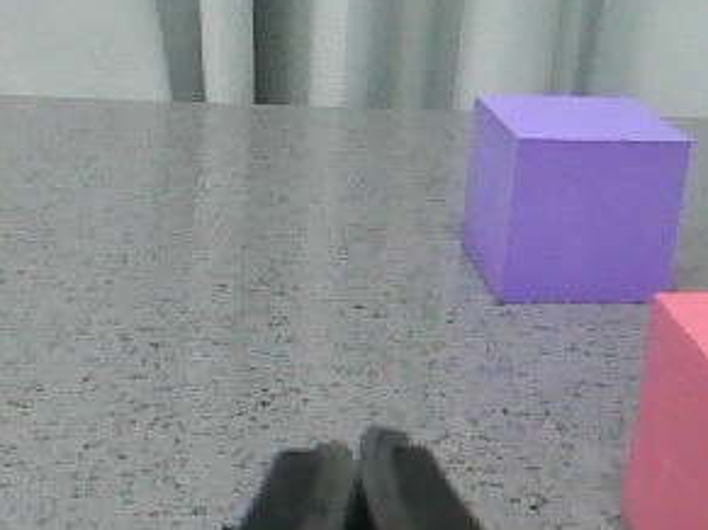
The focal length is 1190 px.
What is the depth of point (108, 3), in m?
0.631
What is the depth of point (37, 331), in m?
0.372
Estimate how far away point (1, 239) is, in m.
0.443
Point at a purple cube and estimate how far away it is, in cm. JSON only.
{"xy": [572, 176], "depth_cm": 39.8}
